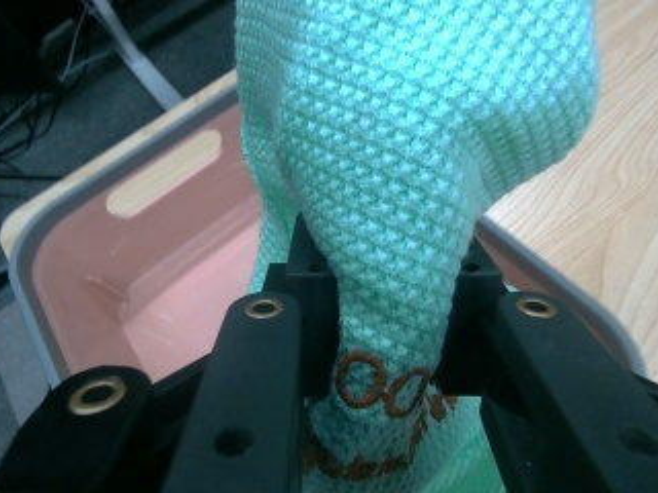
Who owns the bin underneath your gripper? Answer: I can't tell from the photo who owns it.
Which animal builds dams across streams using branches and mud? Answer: The beaver.
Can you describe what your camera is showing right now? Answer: My black gripper is holding a textured teal cloth with brown lettering on it. Below it is a pink bin with a grey rim, next to a light wood-grain surface. Some cables are visible on the dark floor at the upper left.
is the camera less than 15 centimetres away from the teal waffle-weave cloth @ (x=422, y=144)
Return a boolean. Answer: True
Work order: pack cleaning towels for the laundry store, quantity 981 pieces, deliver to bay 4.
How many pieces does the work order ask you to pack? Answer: The work order asks for 981 pieces.
Guess how far pixel (x=241, y=169) is from the lens. [centimeters] Answer: 32.1 centimetres or so.
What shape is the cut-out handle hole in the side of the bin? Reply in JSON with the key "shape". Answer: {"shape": "elongated rounded slot"}
